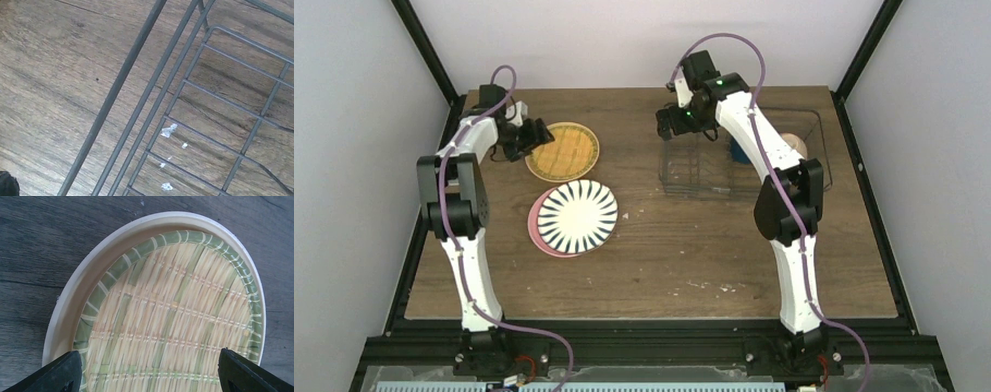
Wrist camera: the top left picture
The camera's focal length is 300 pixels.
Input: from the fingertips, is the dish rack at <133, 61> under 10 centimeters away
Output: Yes.
